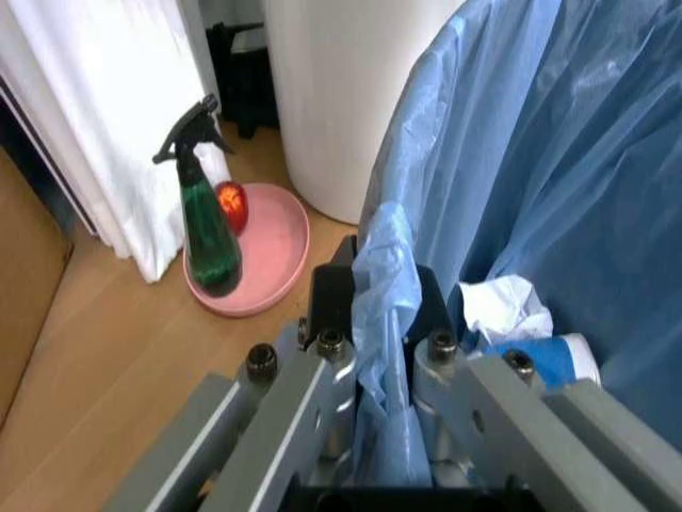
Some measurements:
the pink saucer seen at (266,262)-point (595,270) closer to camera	Point (595,270)
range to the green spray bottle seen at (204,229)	486 millimeters
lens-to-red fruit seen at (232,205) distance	552 millimeters
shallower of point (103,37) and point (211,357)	Point (103,37)
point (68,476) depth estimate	435 millimeters
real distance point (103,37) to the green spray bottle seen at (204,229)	203 millimeters
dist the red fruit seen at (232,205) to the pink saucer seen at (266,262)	88 millimeters
